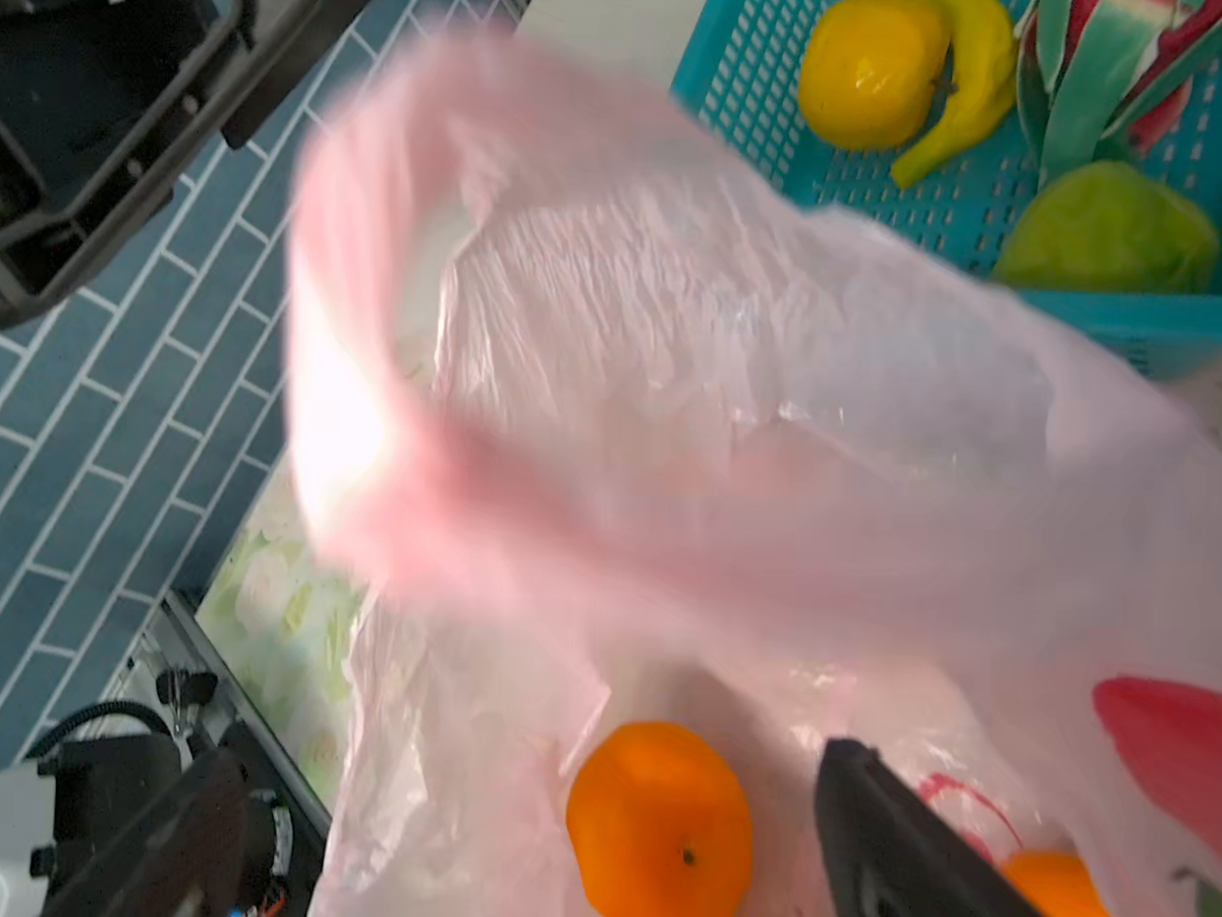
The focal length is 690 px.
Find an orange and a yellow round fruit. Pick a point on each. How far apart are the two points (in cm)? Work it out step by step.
Orange: pixel (661, 823), depth ≈ 26.9 cm
Yellow round fruit: pixel (872, 67), depth ≈ 34.3 cm
Difference in the image plane ≈ 33.1 cm
Depth difference = 34.3 - 26.9 = 7.4 cm
Total distance = √(difference in the image plane² + depth difference²) = √(33.1² + 7.4²) = 33.9 cm
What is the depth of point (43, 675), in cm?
63.8
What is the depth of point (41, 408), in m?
0.60
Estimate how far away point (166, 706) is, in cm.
59.0
